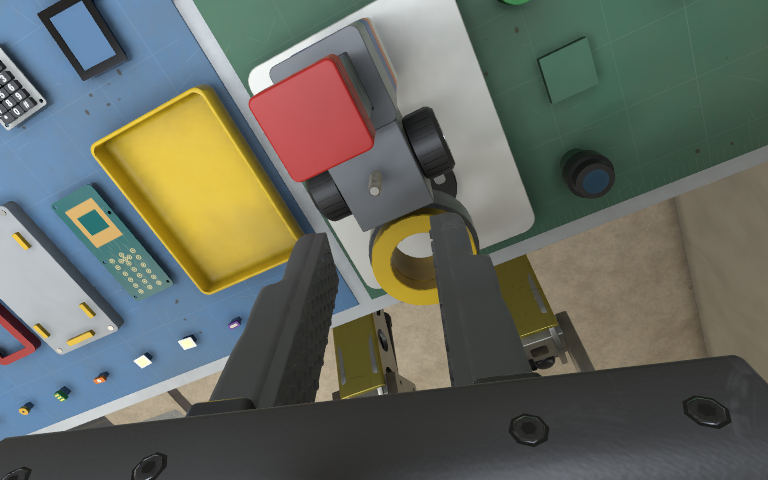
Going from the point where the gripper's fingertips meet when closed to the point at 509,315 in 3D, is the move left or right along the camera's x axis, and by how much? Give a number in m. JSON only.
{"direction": "right", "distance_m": 0.027}

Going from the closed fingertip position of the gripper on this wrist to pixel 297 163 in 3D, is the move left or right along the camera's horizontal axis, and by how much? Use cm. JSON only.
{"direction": "left", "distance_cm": 2.9}

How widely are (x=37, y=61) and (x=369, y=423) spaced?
40.3 centimetres

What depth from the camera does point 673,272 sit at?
52.13 inches

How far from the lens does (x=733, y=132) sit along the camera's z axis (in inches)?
13.56

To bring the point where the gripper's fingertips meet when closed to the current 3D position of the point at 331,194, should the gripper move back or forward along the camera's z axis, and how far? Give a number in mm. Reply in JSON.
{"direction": "forward", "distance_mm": 74}

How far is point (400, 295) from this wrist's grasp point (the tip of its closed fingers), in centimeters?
11.5

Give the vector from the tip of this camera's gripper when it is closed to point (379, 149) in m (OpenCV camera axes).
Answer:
(-0.002, -0.046, 0.060)

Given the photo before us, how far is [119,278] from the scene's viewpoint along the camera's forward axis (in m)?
0.41

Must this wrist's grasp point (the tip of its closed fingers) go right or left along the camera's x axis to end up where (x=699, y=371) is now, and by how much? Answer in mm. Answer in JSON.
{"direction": "right", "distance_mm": 42}

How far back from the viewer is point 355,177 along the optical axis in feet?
0.72

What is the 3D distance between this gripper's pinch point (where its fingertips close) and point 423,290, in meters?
0.11

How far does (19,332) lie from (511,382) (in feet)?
1.76

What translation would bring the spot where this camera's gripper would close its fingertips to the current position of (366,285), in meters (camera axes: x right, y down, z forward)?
(-0.016, 0.039, 0.264)

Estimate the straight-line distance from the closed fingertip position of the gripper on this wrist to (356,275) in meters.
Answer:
0.26

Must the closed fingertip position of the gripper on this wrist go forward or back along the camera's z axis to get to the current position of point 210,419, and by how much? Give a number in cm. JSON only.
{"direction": "back", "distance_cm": 8.6}

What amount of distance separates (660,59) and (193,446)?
37.6cm

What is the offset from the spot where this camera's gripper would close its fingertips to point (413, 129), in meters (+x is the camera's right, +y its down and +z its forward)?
(0.015, -0.056, 0.063)

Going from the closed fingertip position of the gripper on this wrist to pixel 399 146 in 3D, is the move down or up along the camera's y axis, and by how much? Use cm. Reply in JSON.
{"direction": "up", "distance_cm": 4.7}

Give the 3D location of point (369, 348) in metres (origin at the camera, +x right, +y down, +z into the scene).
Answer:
(-0.021, 0.155, 0.645)
